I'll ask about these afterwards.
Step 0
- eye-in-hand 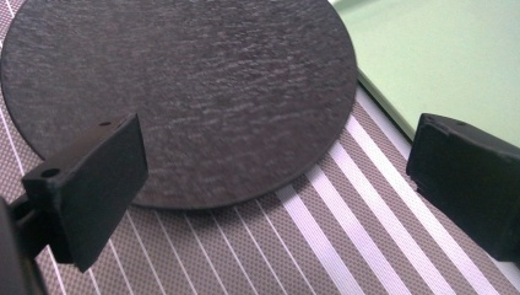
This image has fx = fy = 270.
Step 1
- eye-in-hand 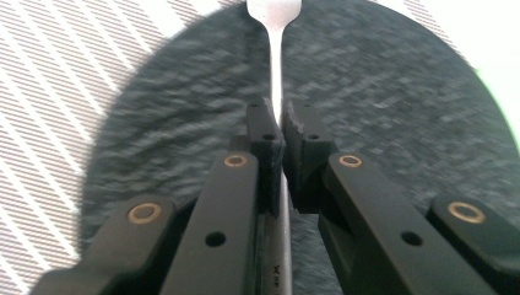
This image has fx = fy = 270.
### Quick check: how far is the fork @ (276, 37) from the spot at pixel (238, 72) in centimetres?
2.4 cm.

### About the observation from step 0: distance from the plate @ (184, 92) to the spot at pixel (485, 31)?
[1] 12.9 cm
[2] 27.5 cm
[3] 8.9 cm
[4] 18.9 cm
[2]

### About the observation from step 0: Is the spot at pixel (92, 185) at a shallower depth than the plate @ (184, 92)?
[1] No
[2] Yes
[2]

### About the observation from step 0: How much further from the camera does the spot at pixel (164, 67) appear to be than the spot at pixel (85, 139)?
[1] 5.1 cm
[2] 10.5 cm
[2]

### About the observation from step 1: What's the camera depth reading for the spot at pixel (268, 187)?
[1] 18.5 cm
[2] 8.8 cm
[2]

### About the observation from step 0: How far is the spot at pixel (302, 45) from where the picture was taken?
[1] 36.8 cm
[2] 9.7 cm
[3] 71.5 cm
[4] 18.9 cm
[4]

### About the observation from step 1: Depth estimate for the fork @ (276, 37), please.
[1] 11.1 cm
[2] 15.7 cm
[1]

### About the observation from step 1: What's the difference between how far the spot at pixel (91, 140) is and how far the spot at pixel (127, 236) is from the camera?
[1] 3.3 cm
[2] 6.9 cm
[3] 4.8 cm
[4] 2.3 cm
[2]

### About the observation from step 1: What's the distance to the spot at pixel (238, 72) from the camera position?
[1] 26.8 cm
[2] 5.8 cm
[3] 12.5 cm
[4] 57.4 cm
[3]

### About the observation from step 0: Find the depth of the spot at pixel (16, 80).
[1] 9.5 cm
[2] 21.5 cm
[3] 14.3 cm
[3]

